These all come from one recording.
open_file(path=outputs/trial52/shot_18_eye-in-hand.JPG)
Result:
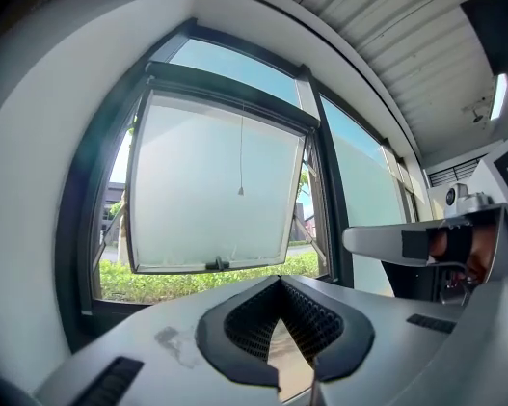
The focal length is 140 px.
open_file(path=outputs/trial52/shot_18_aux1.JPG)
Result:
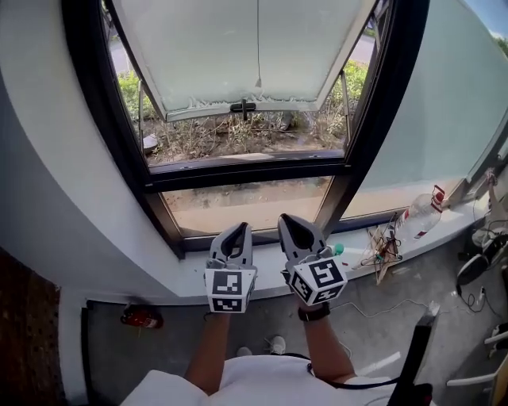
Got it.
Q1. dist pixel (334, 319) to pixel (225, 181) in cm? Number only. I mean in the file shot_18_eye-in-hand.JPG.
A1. 67.7

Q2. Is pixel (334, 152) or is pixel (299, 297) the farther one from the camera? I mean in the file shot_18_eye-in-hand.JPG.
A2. pixel (334, 152)

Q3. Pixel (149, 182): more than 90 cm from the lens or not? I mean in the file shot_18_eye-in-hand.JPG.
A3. No

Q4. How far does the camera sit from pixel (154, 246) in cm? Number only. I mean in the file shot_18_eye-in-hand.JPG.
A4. 60.1

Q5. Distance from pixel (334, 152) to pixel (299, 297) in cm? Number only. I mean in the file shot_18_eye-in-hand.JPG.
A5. 78.0

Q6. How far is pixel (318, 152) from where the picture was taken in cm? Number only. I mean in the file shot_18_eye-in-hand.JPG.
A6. 67.1

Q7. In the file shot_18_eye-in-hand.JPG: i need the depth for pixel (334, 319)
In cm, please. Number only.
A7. 4.9

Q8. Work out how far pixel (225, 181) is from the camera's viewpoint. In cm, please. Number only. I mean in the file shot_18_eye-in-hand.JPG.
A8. 68.5

